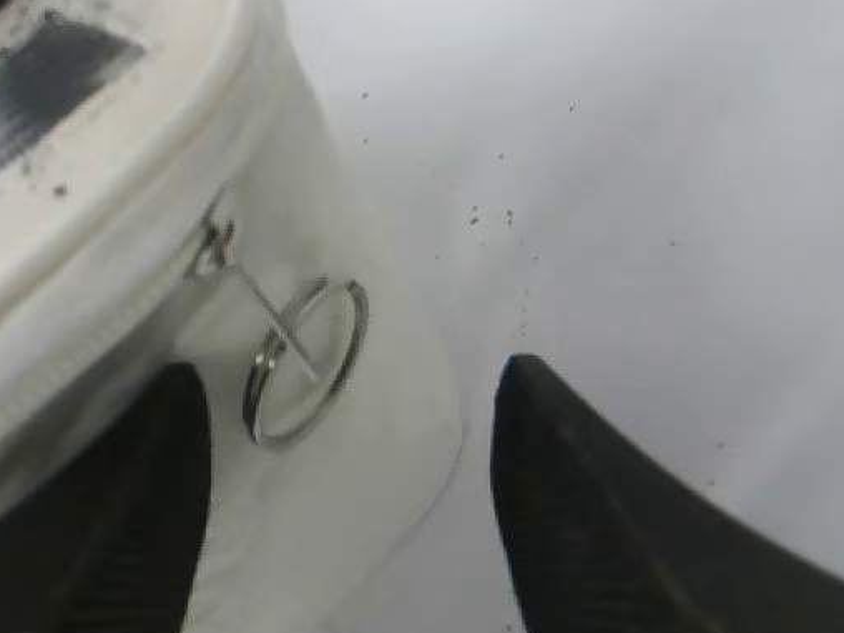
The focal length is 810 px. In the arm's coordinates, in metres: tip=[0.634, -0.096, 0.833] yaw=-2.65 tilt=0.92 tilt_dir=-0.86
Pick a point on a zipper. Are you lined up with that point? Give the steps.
Zipper: at (216, 248)
Where the gripper would land if lowered vertically: (450, 521)
Error right in the image ~ -0.009 m
Error up in the image ~ 0.016 m
Image right, in the arm's axes = (cos(yaw), sin(yaw)) = (cos(-2.65), sin(-2.65)) = (-0.882, -0.472)
Image up, in the arm's axes = (-sin(yaw), cos(yaw)) = (0.472, -0.882)
Move = error right * image right + error up * image up = -0.009 * (-0.882, -0.472) + 0.016 * (0.472, -0.882) = (0.015, -0.010) m
Target = tip + move = (0.634, -0.096) + (0.015, -0.010) = (0.649, -0.106) m
Length of the move = sqrt(0.015**2 + (-0.010)**2) = 0.018 m
Lined up (within 0.02 m)? 0.018 < 0.02, so yes
